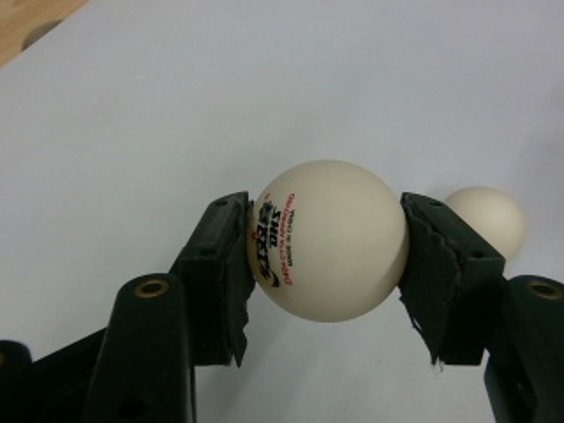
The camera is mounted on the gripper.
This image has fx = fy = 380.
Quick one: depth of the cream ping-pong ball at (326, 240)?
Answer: 2.8 in
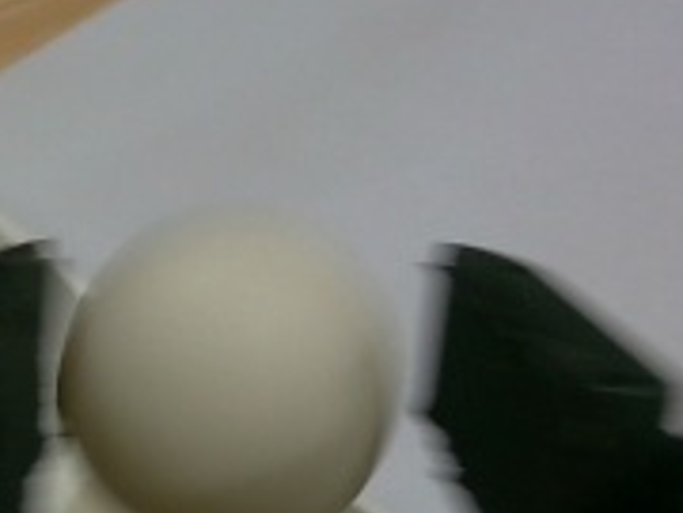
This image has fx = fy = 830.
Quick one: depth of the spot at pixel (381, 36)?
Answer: 18.0 in
